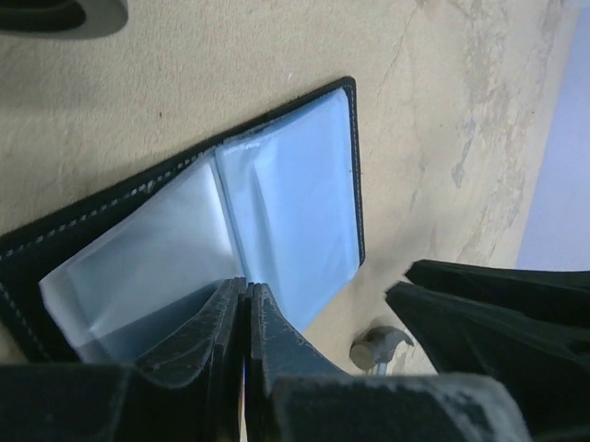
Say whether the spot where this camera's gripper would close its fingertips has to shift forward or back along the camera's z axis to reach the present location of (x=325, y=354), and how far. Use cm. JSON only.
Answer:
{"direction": "forward", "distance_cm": 8.6}

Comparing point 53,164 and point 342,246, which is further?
point 342,246

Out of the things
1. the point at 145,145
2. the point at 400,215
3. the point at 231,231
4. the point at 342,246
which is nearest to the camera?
the point at 145,145

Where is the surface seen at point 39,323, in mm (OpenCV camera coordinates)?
(-68, 27, 99)

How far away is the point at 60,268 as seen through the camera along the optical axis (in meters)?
0.10

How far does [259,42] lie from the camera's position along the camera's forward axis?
0.462 feet

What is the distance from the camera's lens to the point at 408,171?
0.26 m

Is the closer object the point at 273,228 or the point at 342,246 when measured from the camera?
the point at 273,228

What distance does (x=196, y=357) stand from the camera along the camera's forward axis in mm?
76

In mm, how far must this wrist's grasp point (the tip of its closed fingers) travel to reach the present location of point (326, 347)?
105

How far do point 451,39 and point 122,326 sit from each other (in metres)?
0.26

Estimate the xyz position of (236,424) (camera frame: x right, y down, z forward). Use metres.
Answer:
(-0.016, 0.056, 0.107)

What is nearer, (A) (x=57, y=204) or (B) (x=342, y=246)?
(A) (x=57, y=204)

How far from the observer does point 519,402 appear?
0.17 m

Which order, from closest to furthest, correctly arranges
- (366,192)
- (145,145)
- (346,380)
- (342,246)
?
(346,380), (145,145), (342,246), (366,192)

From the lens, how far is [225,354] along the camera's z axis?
0.278 ft

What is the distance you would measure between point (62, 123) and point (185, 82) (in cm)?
4.0

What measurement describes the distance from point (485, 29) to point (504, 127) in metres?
0.13

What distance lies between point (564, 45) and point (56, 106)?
0.63 metres

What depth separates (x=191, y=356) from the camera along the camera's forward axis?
77mm

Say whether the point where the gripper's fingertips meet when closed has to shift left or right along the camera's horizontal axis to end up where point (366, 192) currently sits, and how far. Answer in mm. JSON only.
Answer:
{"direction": "right", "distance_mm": 58}

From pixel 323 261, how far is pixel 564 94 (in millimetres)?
613

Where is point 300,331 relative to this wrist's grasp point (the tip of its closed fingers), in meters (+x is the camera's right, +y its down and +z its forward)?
(0.021, 0.029, 0.047)

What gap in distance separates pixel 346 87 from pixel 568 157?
0.59m

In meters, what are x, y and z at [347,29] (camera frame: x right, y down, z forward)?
(0.023, -0.085, 0.178)

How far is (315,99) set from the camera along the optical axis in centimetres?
16.4

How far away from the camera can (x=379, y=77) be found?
8.19 inches
